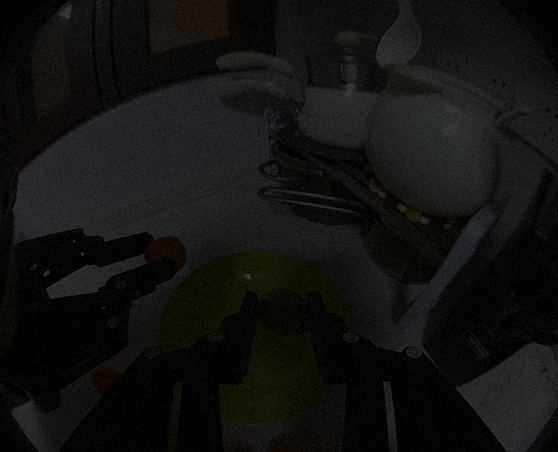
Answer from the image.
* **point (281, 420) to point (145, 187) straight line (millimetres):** 473
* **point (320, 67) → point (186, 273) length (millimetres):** 366
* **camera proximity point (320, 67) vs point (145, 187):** point (320, 67)
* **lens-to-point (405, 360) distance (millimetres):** 58
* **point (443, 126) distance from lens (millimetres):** 108
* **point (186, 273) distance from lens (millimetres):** 300
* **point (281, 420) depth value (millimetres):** 158
